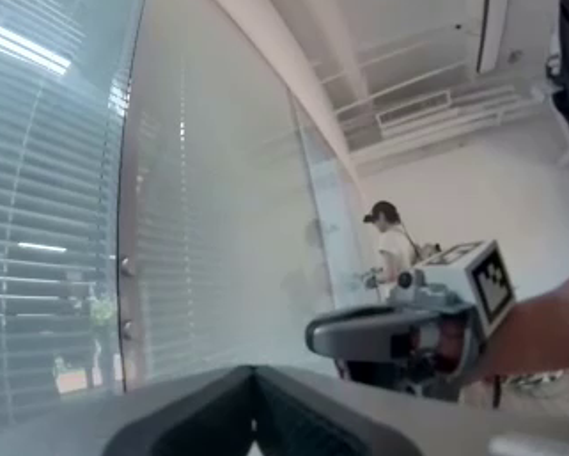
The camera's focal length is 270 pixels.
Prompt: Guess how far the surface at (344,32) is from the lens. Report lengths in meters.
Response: 2.30

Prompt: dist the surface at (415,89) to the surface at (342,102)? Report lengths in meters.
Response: 0.95

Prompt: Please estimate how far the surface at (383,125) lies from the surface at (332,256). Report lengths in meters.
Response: 2.24

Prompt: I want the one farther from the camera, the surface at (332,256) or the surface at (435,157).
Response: surface at (435,157)

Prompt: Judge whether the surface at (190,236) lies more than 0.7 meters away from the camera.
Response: No

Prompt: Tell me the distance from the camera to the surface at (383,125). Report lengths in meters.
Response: 3.00

